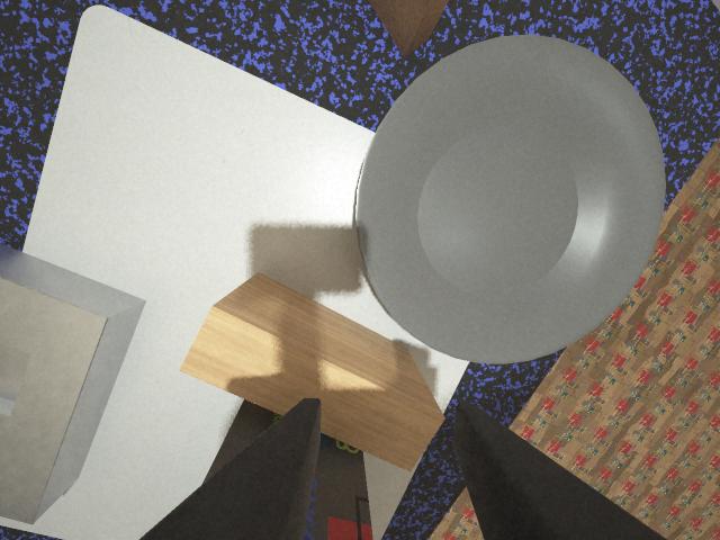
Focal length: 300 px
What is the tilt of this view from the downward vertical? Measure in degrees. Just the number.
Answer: 11
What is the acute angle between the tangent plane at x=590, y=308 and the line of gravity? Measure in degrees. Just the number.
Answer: 63
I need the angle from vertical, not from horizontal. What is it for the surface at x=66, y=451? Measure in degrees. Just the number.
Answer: 0
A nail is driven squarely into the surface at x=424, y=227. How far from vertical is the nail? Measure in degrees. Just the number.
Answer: 1
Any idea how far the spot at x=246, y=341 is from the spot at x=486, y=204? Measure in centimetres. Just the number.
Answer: 17.0
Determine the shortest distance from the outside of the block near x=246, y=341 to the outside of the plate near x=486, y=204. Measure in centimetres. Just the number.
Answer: 1.4
